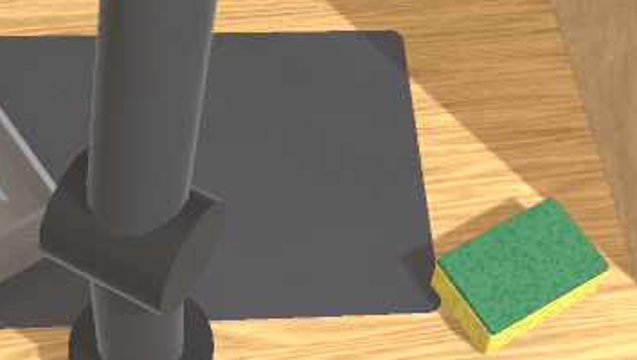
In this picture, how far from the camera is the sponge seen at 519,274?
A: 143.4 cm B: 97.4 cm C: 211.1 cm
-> B: 97.4 cm
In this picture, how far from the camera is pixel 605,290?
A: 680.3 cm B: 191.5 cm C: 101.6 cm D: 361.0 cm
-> C: 101.6 cm
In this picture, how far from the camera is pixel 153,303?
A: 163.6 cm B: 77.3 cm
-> B: 77.3 cm
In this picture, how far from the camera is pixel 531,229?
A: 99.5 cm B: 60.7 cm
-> A: 99.5 cm
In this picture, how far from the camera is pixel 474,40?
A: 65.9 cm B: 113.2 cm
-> B: 113.2 cm
